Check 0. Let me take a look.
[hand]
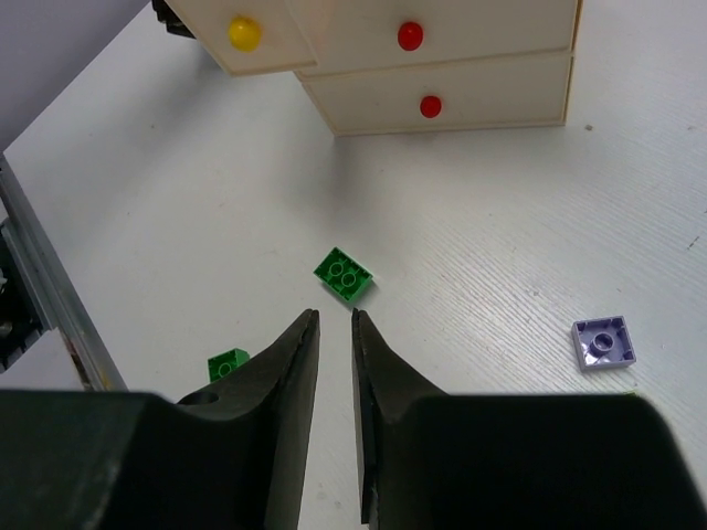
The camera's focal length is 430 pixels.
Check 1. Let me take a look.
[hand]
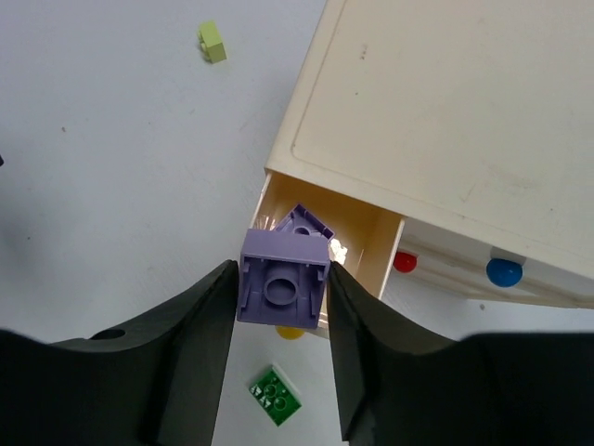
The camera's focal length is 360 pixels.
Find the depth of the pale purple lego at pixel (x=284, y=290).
147 millimeters from the camera.
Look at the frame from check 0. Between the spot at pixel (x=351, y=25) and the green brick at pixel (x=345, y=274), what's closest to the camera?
The spot at pixel (x=351, y=25) is closer.
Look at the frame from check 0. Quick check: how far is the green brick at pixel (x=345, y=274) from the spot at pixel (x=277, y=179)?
approx 161 millimeters
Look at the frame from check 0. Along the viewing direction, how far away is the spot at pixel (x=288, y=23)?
Around 253 millimeters.
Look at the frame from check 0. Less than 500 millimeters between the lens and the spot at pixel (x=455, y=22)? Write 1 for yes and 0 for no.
1
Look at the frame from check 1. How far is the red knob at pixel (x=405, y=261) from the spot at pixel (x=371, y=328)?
~222 millimeters
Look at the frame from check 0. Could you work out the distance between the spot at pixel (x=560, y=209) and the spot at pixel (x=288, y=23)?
Just about 253 millimeters.
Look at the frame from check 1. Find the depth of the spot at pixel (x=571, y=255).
Depth: 177 millimeters.
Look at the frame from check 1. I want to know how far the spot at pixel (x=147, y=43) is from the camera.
Estimated at 450 millimeters.
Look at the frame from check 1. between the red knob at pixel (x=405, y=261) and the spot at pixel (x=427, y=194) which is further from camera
I think the red knob at pixel (x=405, y=261).
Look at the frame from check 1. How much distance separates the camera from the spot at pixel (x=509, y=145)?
I'd say 187 millimeters.
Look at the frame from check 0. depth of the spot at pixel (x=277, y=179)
It's about 477 millimeters away.
